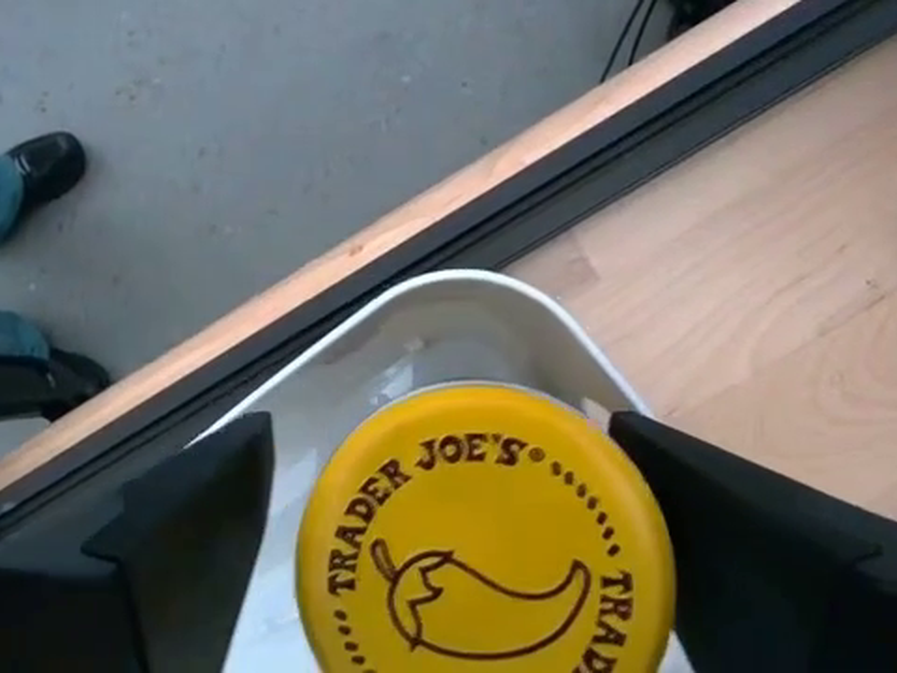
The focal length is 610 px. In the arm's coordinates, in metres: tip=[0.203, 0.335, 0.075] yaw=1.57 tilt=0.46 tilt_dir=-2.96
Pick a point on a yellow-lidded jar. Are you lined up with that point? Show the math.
Yellow-lidded jar: at (483, 529)
Where the gripper would land: (438, 448)
Error right in the picture ≈ 0.005 m
Error up in the picture ≈ -0.008 m
Picture right, in the arm's axes = (cos(yaw), sin(yaw)) = (cos(1.57), sin(1.57)) = (0.001, 1.000)
Picture up, in the arm's axes = (-sin(yaw), cos(yaw)) = (-1.000, 0.001)
Move = error right × picture right + error up × picture up = 0.005 × (0.001, 1.000) + (-0.008) × (-1.000, 0.001) = (0.008, 0.005) m
Goal = tip + move = (0.203, 0.335) + (0.008, 0.005) = (0.211, 0.340) m
Length of the move = √(0.008² + 0.005²) = 0.009 m
Lined up (within 0.02 m)? 0.009 < 0.02, so yes
